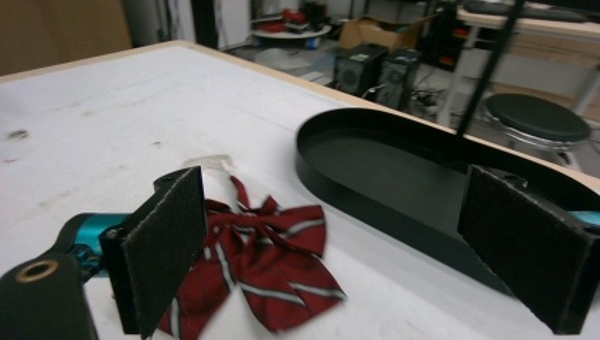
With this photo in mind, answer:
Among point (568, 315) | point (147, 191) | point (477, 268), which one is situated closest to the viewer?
point (568, 315)

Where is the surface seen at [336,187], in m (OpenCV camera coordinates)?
(0.031, 0.016, 0.265)

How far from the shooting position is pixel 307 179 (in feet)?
0.95

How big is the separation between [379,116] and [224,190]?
0.21 m

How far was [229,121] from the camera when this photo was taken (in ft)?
1.30

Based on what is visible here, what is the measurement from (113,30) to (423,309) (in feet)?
6.64

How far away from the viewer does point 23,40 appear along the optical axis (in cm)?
138.7

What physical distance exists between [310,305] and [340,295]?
2.1 cm

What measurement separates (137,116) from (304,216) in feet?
0.91

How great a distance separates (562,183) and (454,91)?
1.64 m

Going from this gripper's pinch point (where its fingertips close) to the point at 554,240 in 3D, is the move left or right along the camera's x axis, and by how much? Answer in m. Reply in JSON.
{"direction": "right", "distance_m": 0.045}

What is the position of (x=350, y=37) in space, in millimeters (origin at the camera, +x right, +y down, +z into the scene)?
(437, -1139, 2650)

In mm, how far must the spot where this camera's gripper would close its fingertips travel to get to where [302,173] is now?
185

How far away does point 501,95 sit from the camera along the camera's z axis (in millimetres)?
1112

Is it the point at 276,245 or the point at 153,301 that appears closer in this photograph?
the point at 153,301

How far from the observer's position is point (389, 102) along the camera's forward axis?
1.80 meters

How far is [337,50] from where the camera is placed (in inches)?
115.11

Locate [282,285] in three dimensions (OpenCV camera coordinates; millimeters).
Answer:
(-12, 80, 213)

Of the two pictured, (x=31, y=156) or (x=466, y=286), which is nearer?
(x=466, y=286)

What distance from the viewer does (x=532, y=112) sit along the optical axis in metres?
1.01

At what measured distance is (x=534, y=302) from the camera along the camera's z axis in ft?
0.23

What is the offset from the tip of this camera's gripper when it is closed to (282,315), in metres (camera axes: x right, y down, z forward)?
(-0.020, 0.086, 0.083)

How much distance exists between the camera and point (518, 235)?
7.5cm

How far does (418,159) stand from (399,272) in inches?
6.38

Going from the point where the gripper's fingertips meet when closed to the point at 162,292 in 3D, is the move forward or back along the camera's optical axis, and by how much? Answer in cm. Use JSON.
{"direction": "back", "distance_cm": 4.0}

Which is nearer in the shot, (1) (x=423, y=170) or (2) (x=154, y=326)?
(2) (x=154, y=326)

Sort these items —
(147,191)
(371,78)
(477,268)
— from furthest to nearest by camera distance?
1. (371,78)
2. (147,191)
3. (477,268)
